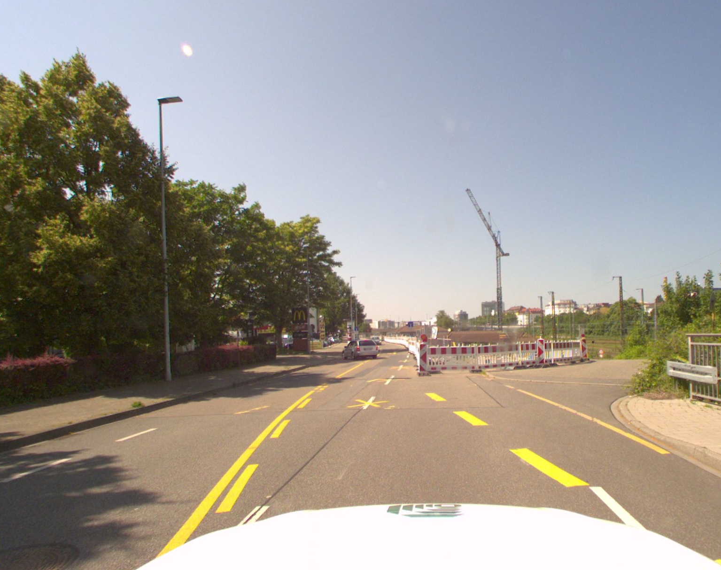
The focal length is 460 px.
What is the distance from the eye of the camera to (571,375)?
1377 centimetres

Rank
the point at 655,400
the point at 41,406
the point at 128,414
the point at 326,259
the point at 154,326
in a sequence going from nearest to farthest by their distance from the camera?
the point at 655,400 → the point at 128,414 → the point at 41,406 → the point at 154,326 → the point at 326,259

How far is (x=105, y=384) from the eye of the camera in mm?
14608

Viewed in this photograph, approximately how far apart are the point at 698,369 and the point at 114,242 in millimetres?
16089

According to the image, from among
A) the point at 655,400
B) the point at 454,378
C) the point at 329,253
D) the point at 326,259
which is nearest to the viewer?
the point at 655,400

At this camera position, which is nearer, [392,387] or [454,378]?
[392,387]

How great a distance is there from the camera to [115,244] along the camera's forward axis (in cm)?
1545

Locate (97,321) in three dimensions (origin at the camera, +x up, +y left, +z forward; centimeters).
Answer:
(-118, 781, 1490)

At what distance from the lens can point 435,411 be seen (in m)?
8.53

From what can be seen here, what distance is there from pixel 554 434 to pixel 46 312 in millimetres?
15868

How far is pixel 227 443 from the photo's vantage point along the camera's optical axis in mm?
6784

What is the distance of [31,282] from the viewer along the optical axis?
14.1m

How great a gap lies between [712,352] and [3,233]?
59.1ft

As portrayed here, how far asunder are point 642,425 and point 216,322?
1225 inches

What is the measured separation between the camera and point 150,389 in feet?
47.9

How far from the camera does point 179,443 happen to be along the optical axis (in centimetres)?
701

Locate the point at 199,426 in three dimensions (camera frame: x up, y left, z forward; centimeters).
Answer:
(-252, 282, 837)

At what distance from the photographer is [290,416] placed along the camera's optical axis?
880 centimetres

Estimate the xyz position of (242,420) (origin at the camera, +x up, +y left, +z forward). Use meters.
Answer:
(-2.57, 2.20, 8.83)

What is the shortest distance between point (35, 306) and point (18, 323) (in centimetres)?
125

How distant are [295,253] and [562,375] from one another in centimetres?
3352

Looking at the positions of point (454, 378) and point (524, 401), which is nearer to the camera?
point (524, 401)

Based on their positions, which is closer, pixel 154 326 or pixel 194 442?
pixel 194 442
